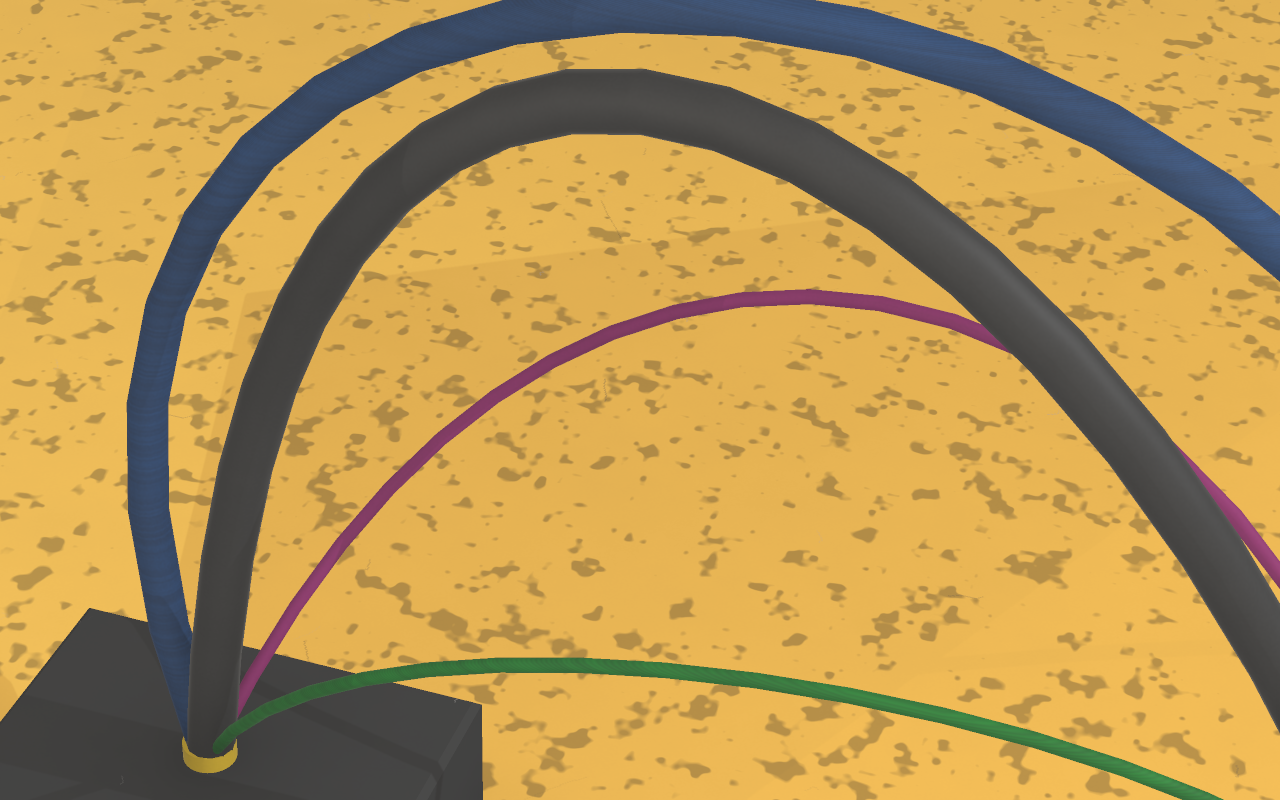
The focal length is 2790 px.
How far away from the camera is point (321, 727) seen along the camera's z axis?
2.496ft

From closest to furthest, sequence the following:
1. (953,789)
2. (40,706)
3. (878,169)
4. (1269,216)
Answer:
(878,169), (1269,216), (40,706), (953,789)

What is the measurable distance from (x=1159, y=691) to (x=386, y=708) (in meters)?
0.250

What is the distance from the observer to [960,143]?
1.134 meters

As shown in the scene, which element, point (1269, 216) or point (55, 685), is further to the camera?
point (55, 685)

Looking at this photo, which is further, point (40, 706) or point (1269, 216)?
point (40, 706)

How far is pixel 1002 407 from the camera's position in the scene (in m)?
0.984

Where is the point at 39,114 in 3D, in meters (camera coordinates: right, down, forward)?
(-0.244, -0.116, 1.134)

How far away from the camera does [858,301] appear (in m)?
0.677

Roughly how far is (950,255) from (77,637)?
0.345m

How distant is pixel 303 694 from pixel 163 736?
0.099 meters

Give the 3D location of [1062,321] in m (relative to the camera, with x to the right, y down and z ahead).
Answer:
(0.083, -0.015, 0.545)

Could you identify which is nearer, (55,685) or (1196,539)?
(1196,539)

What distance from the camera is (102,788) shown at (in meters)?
0.739

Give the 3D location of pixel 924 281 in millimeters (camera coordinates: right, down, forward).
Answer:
(107, -45, 1049)

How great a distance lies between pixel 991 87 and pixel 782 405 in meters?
0.405

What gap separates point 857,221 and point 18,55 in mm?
709

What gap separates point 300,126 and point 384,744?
7.55 inches

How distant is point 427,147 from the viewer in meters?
0.582

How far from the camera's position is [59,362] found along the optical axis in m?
0.992

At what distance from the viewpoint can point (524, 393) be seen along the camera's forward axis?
0.984 metres

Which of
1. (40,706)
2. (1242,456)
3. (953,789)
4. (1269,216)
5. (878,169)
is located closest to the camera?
(878,169)

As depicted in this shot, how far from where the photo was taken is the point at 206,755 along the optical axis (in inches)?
29.21
